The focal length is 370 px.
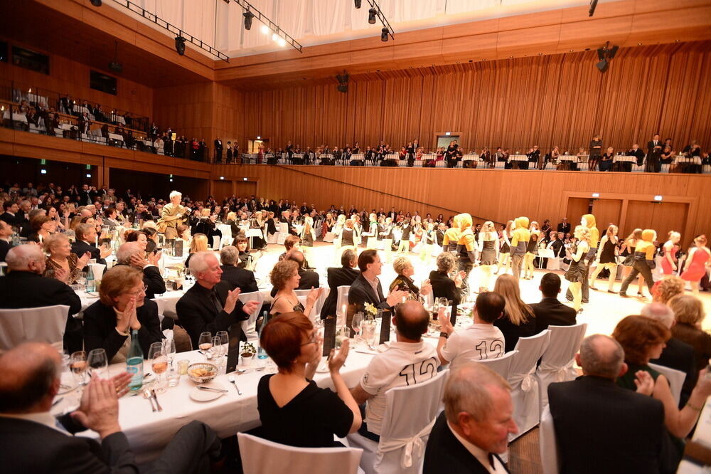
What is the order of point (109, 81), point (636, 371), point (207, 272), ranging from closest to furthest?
point (636, 371) < point (207, 272) < point (109, 81)

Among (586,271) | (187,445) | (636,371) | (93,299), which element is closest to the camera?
(187,445)

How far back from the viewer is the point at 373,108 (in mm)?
18938

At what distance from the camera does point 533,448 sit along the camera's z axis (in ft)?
9.54

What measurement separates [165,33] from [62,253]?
1645 centimetres

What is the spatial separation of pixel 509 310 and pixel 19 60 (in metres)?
21.5

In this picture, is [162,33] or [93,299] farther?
[162,33]

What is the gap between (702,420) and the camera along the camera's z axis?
2.06 meters

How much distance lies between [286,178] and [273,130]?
14.5 ft

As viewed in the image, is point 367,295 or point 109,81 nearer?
point 367,295

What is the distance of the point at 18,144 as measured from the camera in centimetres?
1186

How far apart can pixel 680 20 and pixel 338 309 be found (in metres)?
14.1

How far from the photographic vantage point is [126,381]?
158 centimetres

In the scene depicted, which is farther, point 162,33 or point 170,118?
point 170,118

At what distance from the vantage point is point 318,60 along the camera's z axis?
16.8m

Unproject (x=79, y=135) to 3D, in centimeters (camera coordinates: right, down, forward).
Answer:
(-1018, -375, 1353)

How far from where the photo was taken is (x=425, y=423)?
6.88 feet

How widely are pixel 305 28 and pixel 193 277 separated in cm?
1535

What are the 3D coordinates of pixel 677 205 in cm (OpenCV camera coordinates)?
(1040, -102, 1184)

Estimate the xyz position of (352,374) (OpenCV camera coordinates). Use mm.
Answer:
(-21, 900, 2408)

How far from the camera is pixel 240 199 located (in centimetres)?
1777

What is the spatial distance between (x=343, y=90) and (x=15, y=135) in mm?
12102

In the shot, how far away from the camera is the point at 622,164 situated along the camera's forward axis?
12.2 m
